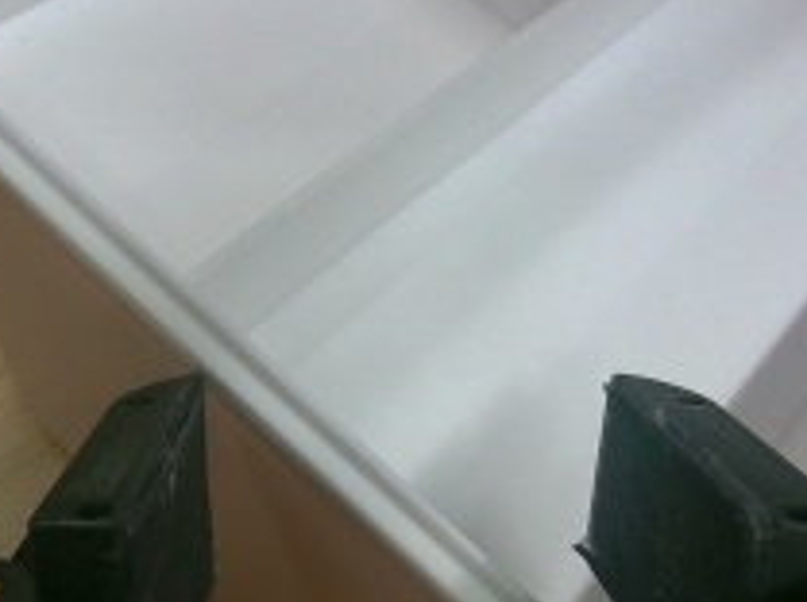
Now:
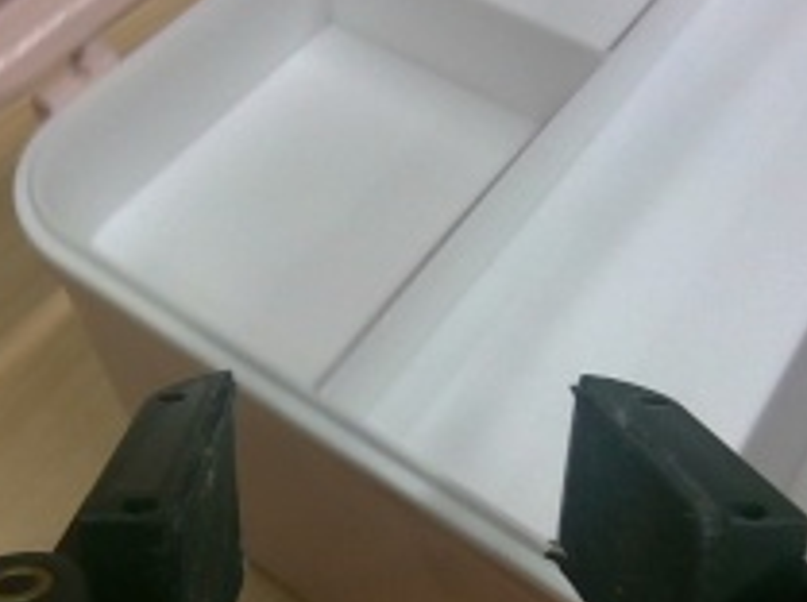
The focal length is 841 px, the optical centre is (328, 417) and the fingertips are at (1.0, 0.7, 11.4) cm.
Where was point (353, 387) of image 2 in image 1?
[239, 294]
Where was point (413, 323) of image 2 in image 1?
[332, 234]
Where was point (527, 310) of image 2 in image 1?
[472, 249]
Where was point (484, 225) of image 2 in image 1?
[440, 139]
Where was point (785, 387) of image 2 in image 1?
[755, 386]
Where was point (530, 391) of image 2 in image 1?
[461, 342]
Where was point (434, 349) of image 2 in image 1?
[352, 271]
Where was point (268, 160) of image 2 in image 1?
[194, 11]
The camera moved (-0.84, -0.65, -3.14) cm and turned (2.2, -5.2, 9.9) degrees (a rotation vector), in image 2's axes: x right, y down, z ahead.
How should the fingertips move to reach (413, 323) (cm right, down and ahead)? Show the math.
In image 1: (332, 234)
Lens distortion: small
Corrected for the turn = (332, 234) rotated by (-2.2, 5.2, -9.9) degrees = (379, 262)
Disparity in y = 262 - 323 = -61 px
Pixels from centre = 262 - 417 = -155 px
Depth = (focal length * move down - pixels from centre * move ahead) / disparity = (841 * (-0.65) - (-155) * (-3.14)) / (-61) = (-546.65 - 486.7) / (-61) = -1033.35 / (-61) = 16.9 cm
Right of the camera = (x - centre x) * depth / focal length = (413 - 328) * 16.9 / 841 = 1.7 cm
Down from the camera = (y - centre y) * depth / focal length = (323 - 417) * 16.9 / 841 = -1.9 cm
Offset = (right, down, depth) - fingertips = (1.7, -1.9, 16.9) - (1.0, 0.7, 11.4) = (0.7, -2.6, 5.5) cm
If I closed now, would that point be between the fingertips? no
